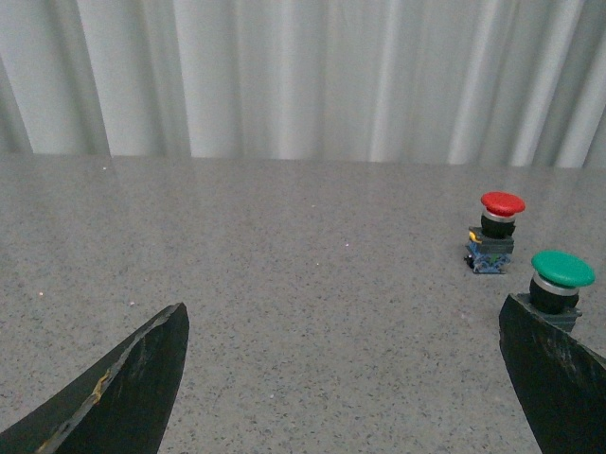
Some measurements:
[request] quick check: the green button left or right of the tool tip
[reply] right
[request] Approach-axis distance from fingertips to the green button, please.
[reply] ~135 millimeters
